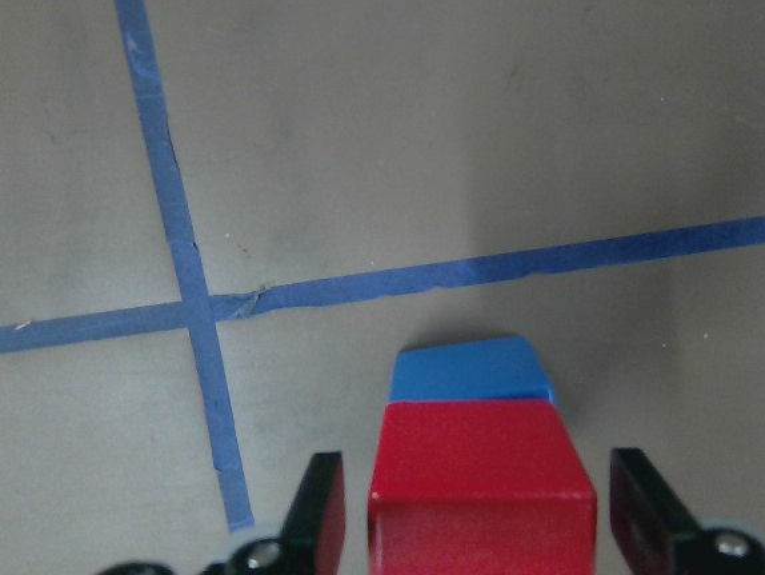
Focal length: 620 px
[request] Along the gripper's pointing direction, how far is the fingertip plane from the blue block near (493, 368)?
[reply] Roughly 3.9cm.
[request] How should I move — left/right, up/down — so the gripper aims at the blue block near (493, 368)?
[reply] Right: 0.9cm; up: 1.7cm.
[request] How far is the red block near (481, 488) from my fingertips?
[reply] Roughly 2.7cm.
